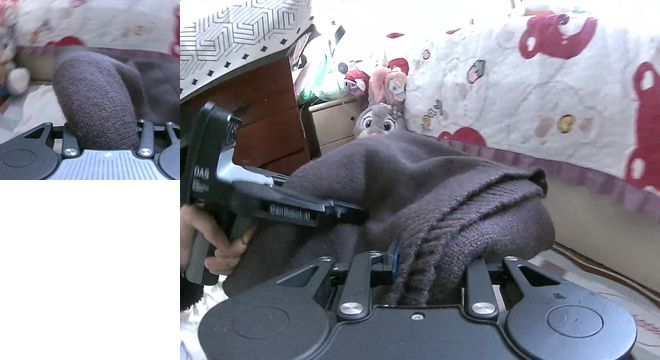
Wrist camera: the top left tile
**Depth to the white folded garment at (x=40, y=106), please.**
19.1 inches

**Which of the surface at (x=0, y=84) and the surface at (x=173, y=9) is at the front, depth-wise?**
The surface at (x=173, y=9)

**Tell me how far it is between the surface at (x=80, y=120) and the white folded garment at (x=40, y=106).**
17.4 inches

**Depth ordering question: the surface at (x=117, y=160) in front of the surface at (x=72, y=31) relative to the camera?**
Yes

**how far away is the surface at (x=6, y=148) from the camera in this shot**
2.5 inches

